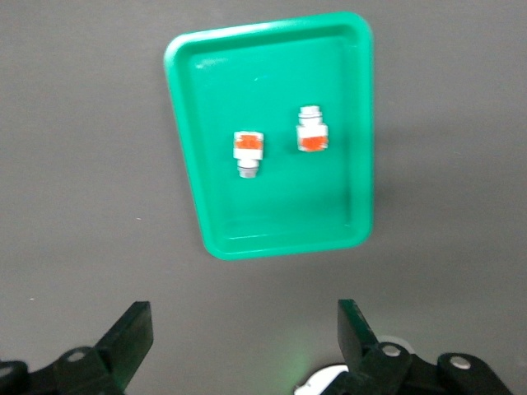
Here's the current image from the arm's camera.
From the hand's current position, the green tray at (280, 239) is to the right.
In the pointing direction, the distance still to close between the jaws and the green tray at (280, 239) is 36 cm.
